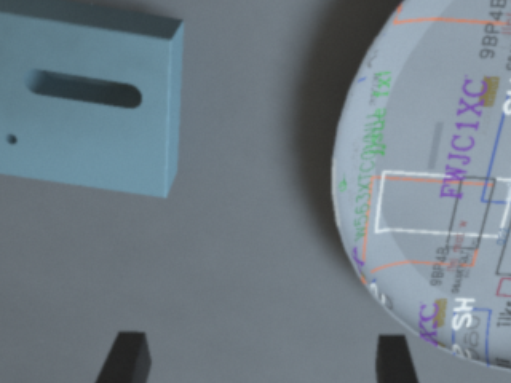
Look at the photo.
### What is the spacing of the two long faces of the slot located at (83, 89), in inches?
0.4

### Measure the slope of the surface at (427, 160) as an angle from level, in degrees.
0

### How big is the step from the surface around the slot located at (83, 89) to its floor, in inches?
0.6

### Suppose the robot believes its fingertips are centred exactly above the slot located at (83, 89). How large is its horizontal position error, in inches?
2.8

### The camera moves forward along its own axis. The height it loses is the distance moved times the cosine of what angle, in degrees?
34

